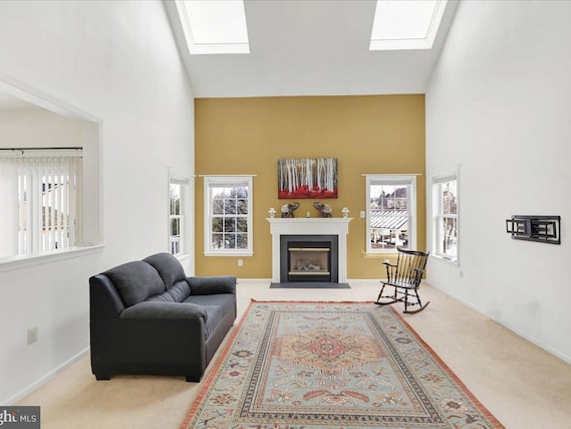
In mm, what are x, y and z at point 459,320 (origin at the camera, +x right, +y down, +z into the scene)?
(2116, 1295, 4423)

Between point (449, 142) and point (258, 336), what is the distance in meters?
4.15

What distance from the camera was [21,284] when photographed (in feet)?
8.88

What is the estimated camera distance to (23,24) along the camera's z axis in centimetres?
274

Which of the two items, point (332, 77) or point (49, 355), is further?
point (332, 77)

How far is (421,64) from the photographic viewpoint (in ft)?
20.7

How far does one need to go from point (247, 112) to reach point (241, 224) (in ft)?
7.03

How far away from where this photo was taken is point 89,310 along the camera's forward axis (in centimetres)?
320

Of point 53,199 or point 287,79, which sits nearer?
point 53,199

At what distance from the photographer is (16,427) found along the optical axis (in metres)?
2.33

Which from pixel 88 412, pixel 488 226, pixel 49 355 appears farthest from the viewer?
pixel 488 226

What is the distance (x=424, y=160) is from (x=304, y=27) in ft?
10.4

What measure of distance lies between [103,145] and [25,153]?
1489mm

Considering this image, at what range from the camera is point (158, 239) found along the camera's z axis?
17.0ft

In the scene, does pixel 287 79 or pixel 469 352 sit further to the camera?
pixel 287 79

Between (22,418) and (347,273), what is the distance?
17.5 ft

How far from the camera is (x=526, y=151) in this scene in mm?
3775

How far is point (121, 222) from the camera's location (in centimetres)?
412

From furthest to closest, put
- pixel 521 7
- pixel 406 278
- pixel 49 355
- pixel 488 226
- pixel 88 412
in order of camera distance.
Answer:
pixel 406 278 > pixel 488 226 > pixel 521 7 > pixel 49 355 > pixel 88 412

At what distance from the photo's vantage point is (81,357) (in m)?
3.41

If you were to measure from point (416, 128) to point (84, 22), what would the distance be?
5475mm

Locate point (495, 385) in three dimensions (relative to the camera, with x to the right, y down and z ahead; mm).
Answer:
(1616, 1313, 2791)

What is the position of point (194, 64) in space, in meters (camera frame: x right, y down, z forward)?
(-1.59, -2.60, 6.41)
